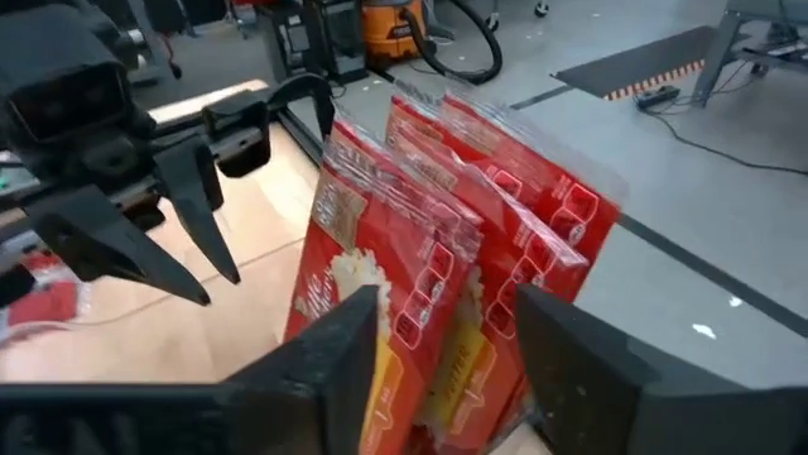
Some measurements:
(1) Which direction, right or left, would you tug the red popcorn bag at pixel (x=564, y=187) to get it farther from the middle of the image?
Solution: Right
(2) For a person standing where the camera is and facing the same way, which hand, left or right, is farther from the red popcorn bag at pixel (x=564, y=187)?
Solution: Left
